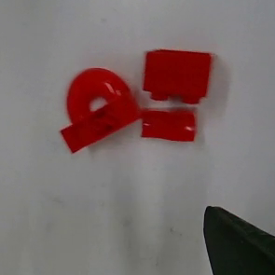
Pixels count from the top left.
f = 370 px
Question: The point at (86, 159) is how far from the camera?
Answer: about 9.3 inches

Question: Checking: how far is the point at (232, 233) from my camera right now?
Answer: about 4.6 inches

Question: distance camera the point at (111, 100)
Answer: about 8.1 inches

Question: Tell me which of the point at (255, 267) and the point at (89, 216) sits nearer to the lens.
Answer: the point at (255, 267)

